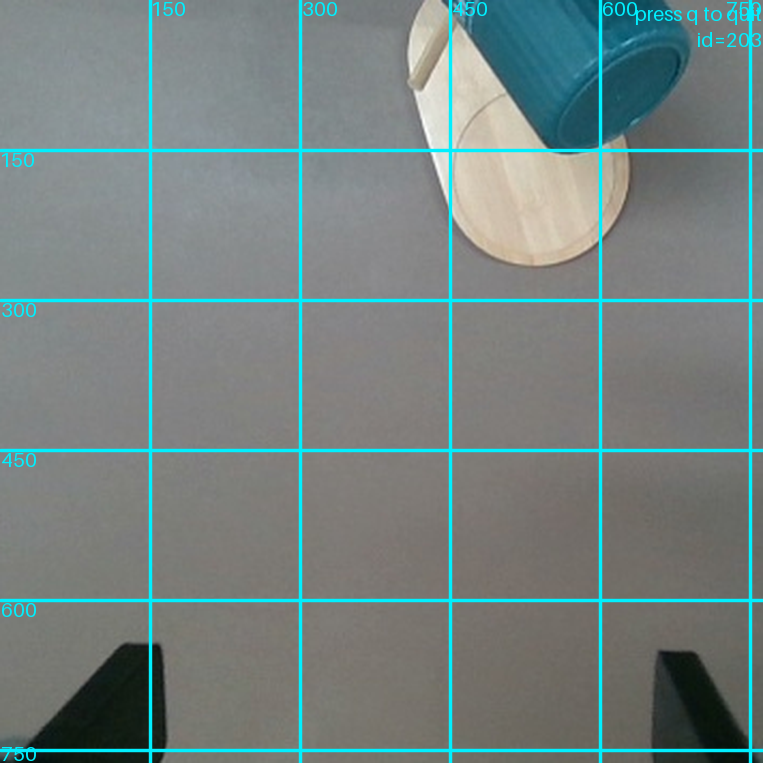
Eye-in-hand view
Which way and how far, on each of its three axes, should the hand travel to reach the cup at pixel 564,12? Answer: 51 mm right; 198 mm up; 190 mm forward
